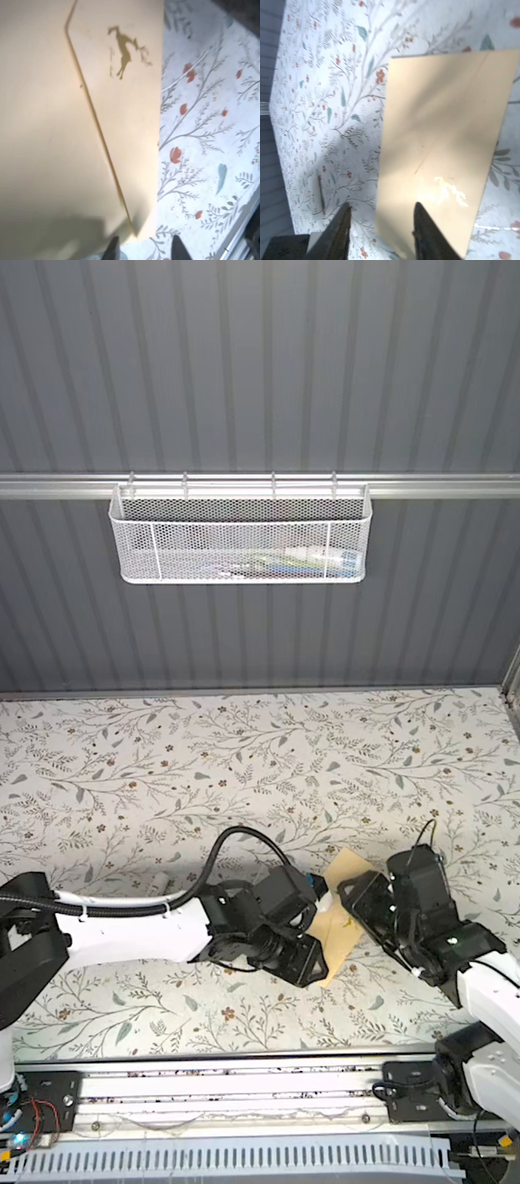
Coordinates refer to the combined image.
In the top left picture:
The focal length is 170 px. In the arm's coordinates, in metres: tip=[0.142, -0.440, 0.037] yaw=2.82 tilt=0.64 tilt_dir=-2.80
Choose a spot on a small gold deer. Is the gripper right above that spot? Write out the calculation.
Small gold deer: pixel (127, 53)
Where the gripper would land: (127, 229)
Offset right in the picture ≈ -0.002 m
Offset up in the picture ≈ 0.101 m
Picture right, in the arm's axes = (cos(yaw), sin(yaw)) = (cos(2.82), sin(2.82)) = (-0.949, 0.316)
Picture up, in the arm's axes = (-sin(yaw), cos(yaw)) = (-0.316, -0.949)
Move = offset right · picture right + offset up · picture up = -0.002 · (-0.949, 0.316) + 0.101 · (-0.316, -0.949) = (-0.030, -0.096) m
New position = tip + move = (0.142, -0.440) + (-0.030, -0.096) = (0.112, -0.536) m
Distance to move = √((-0.030)² + (-0.096)²) = 0.101 m
Lined up (within 0.02 m)? 0.101 ≥ 0.02, so no
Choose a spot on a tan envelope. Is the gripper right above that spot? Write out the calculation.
Tan envelope: pixel (7, 128)
Where the gripper would land: (127, 229)
Offset right in the picture ≈ -0.058 m
Offset up in the picture ≈ 0.061 m
Picture right, in the arm's axes = (cos(yaw), sin(yaw)) = (cos(2.82), sin(2.82)) = (-0.949, 0.316)
Picture up, in the arm's axes = (-sin(yaw), cos(yaw)) = (-0.316, -0.949)
Move = offset right · picture right + offset up · picture up = -0.058 · (-0.949, 0.316) + 0.061 · (-0.316, -0.949) = (0.036, -0.076) m
New position = tip + move = (0.142, -0.440) + (0.036, -0.076) = (0.178, -0.516) m
Distance to move = √(0.036² + (-0.076)²) = 0.084 m
Lined up (within 0.02 m)? 0.084 ≥ 0.02, so no
